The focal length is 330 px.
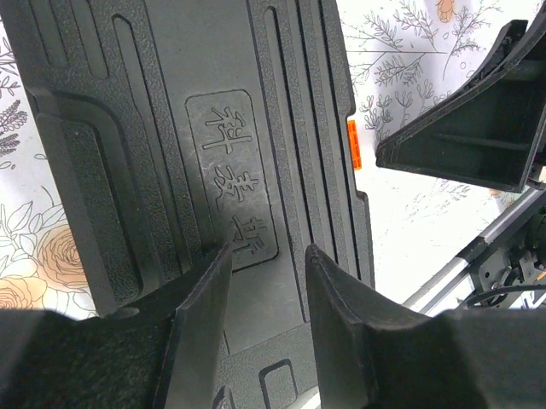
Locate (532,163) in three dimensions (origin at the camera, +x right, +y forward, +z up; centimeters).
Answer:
(14.5, 18.4, 2.6)

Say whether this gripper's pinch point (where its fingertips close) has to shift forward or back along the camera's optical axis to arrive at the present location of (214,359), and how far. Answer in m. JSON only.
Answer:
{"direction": "back", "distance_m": 0.038}

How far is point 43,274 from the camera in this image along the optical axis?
0.178 metres

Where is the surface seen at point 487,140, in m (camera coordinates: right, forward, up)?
(0.122, 0.187, 0.040)

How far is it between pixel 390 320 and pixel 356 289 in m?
0.025

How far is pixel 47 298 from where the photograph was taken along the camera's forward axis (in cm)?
18.1

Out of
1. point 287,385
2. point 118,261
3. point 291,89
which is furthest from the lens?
point 287,385

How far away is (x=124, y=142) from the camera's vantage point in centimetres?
11.5

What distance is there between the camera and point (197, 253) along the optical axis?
13.7 cm

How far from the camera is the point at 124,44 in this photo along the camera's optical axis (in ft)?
0.365

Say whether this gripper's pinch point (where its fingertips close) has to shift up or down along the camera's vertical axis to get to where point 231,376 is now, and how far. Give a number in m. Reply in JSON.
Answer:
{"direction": "down", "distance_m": 0.059}

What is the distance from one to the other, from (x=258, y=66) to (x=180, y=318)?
0.346 feet

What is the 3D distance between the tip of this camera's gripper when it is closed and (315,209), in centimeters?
3.1

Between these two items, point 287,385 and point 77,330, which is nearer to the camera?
point 77,330

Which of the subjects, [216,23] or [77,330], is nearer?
[77,330]

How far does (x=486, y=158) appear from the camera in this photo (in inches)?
7.52

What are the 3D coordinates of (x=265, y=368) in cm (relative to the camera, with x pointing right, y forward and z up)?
(-0.4, 16.2, -7.9)

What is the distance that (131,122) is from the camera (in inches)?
4.54

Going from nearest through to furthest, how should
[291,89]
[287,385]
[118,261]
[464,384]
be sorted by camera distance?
[464,384] → [118,261] → [291,89] → [287,385]

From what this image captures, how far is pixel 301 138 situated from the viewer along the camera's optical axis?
0.150 meters

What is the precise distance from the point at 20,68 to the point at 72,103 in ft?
0.054

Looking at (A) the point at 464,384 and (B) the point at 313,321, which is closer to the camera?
(A) the point at 464,384

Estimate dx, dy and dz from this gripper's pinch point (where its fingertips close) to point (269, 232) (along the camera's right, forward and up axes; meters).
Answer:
(0.001, 0.003, 0.008)

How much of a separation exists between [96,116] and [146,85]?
0.066 ft

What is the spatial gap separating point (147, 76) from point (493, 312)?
0.397 ft

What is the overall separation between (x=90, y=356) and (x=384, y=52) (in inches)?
10.50

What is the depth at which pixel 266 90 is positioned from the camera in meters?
0.139
